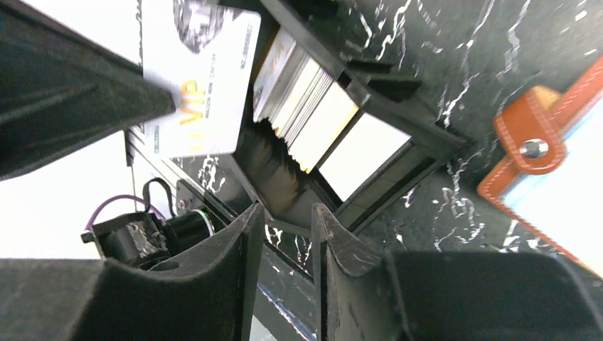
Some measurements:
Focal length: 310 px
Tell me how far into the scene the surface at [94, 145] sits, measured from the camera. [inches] 23.2 inches.
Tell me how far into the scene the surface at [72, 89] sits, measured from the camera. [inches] 4.9 inches.
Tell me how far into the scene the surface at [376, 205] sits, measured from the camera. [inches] 8.1 inches.
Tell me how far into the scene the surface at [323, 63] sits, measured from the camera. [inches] 6.1 inches.
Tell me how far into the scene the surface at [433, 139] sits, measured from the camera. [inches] 6.4 inches.
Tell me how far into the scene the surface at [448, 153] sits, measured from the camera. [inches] 6.6 inches.
